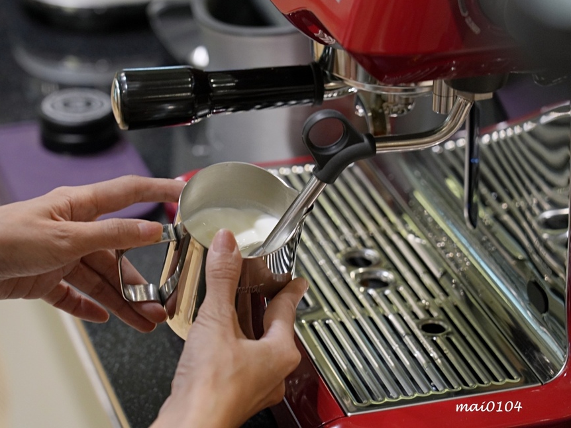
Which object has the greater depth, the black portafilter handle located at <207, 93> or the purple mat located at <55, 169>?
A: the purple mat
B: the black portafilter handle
A: the purple mat
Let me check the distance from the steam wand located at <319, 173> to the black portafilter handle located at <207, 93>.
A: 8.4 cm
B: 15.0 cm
A: 8.4 cm
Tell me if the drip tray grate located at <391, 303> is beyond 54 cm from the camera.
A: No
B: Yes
B: Yes
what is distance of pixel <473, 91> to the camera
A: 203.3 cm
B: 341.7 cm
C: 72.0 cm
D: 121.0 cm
C: 72.0 cm
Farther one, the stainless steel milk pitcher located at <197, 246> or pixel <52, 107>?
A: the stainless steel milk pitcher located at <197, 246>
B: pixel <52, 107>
B: pixel <52, 107>
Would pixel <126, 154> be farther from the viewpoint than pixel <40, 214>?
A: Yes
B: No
A: Yes
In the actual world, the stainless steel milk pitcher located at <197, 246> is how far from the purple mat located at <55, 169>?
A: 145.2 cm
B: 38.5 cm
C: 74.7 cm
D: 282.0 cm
B: 38.5 cm
